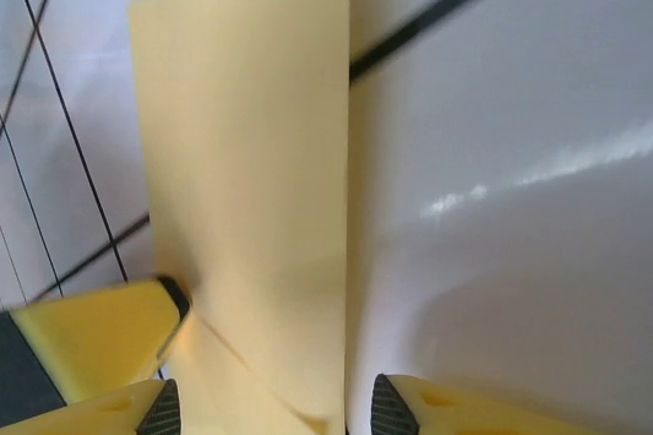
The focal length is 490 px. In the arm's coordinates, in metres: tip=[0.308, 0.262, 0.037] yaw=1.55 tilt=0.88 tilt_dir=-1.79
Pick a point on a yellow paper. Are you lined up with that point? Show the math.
Yellow paper: pixel (239, 53)
Where the gripper would land if lowered straight down: (360, 353)
Offset right in the picture ≈ -0.034 m
Offset up in the picture ≈ 0.064 m
Picture right, in the arm's axes = (cos(yaw), sin(yaw)) = (cos(1.55), sin(1.55)) = (0.021, 1.000)
Picture up, in the arm's axes = (-sin(yaw), cos(yaw)) = (-1.000, 0.021)
Move = offset right × picture right + offset up × picture up = -0.034 × (0.021, 1.000) + 0.064 × (-1.000, 0.021) = (-0.065, -0.033) m
Goal = tip + move = (0.308, 0.262) + (-0.065, -0.033) = (0.243, 0.229) m
Distance to move = √((-0.065)² + (-0.033)²) = 0.073 m
Lined up (within 0.02 m)? 0.073 ≥ 0.02, so no
